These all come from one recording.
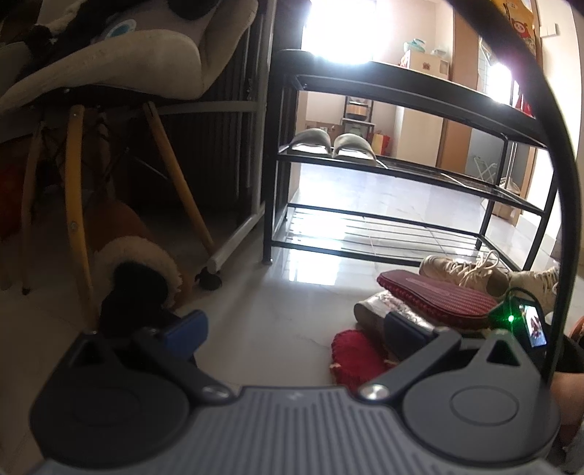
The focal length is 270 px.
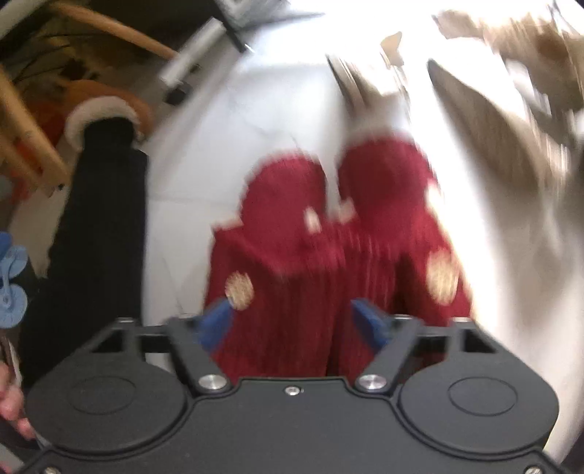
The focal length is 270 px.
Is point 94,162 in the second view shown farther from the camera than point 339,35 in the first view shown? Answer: no
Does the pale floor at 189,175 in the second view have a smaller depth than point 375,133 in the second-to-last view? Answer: yes
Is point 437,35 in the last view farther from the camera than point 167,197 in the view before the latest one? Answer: no
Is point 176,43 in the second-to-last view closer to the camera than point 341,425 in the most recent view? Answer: no
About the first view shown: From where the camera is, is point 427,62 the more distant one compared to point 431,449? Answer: yes
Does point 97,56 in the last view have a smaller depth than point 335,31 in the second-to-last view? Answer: yes
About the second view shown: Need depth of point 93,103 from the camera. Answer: around 0.36 m
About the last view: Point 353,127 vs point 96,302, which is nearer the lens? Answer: point 96,302
